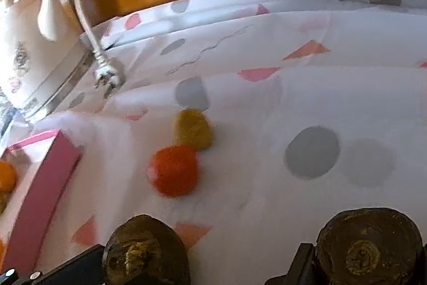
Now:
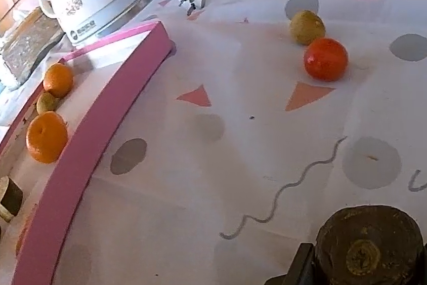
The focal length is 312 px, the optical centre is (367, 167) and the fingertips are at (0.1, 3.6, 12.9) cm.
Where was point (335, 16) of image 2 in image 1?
[228, 113]
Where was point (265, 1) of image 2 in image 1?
[168, 82]
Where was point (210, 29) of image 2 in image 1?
[112, 125]
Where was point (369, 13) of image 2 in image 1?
[267, 102]
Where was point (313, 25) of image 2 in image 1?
[189, 132]
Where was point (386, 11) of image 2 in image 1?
[288, 96]
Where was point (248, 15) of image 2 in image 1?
[145, 106]
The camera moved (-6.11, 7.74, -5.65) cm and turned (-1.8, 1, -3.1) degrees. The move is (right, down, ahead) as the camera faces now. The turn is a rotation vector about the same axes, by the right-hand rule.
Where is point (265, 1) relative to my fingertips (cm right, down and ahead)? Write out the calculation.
Match in image 1: (168, 82)
Lens distortion: too large to triangulate
Estimated depth ≈ 24.3 cm
Right of the camera ≈ -9.2 cm
Down from the camera ≈ -15.1 cm
From the fingertips = (right, down, depth) − fingertips = (-9.2, -15.1, 24.3) − (0.1, 3.6, 12.9) = (-9.3, -18.7, 11.4) cm
Between the fingers? no
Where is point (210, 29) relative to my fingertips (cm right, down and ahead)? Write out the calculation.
Match in image 1: (112, 125)
Lens distortion: too large to triangulate
Estimated depth ≈ 23.0 cm
Right of the camera ≈ -13.8 cm
Down from the camera ≈ -12.2 cm
From the fingertips = (right, down, depth) − fingertips = (-13.8, -12.2, 23.0) − (0.1, 3.6, 12.9) = (-13.9, -15.8, 10.1) cm
Between the fingers? no
